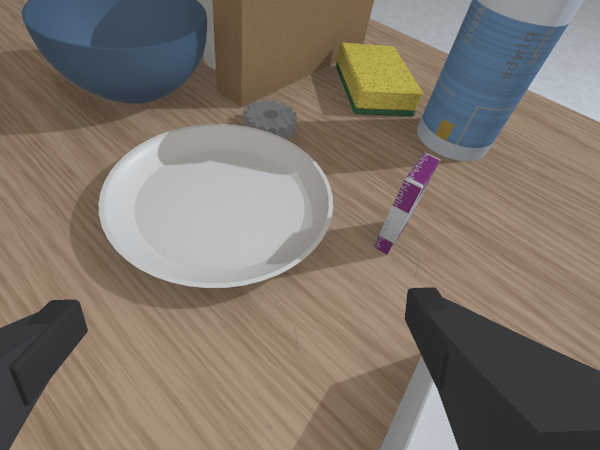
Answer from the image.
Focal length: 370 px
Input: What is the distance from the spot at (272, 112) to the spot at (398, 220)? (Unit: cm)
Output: 16
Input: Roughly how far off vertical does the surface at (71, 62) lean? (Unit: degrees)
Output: 7
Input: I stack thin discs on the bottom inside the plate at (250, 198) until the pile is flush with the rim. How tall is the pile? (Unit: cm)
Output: 1
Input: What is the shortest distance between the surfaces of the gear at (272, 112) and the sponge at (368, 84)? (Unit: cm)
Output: 7
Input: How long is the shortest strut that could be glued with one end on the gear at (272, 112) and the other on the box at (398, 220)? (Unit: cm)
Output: 12
